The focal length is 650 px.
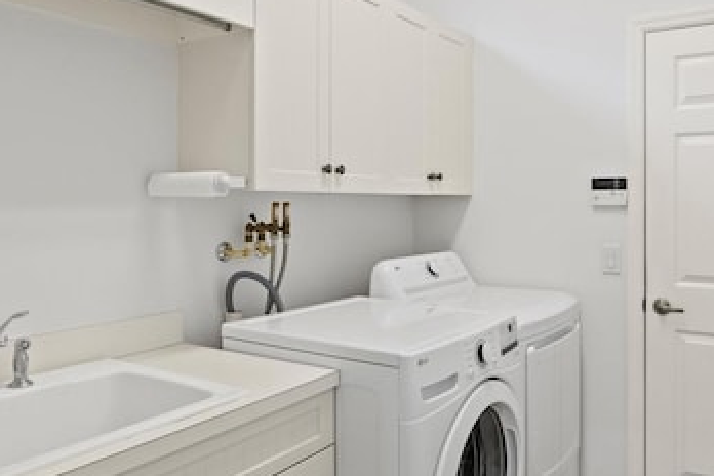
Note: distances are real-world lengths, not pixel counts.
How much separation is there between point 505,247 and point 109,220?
5.69 ft

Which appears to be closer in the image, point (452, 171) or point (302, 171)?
point (302, 171)

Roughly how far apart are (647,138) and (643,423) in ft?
3.83

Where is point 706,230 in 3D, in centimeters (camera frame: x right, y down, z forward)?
(137, -3, 244)

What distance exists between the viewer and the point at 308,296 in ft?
8.70

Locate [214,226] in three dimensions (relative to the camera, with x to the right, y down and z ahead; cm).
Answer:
(-47, -4, 222)

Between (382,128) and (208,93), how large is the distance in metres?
0.71

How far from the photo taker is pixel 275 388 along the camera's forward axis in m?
1.57

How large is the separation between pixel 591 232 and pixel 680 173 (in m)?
0.43

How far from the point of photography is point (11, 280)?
5.63ft

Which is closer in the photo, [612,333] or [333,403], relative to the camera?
[333,403]

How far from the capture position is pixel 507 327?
6.75 feet

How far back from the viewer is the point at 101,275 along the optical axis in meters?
1.91

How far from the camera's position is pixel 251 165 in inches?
75.0

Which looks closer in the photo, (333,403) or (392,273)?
(333,403)

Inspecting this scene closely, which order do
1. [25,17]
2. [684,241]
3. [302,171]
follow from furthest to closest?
[684,241] > [302,171] > [25,17]

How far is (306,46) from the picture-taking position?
2074 millimetres

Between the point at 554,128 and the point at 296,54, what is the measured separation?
4.29ft

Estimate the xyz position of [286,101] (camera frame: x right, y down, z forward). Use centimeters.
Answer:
(-21, -42, 201)

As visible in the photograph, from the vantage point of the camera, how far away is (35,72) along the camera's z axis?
5.72ft

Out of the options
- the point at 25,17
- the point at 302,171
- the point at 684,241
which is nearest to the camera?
the point at 25,17

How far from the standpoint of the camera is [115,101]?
192 cm

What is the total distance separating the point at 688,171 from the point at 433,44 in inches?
45.7
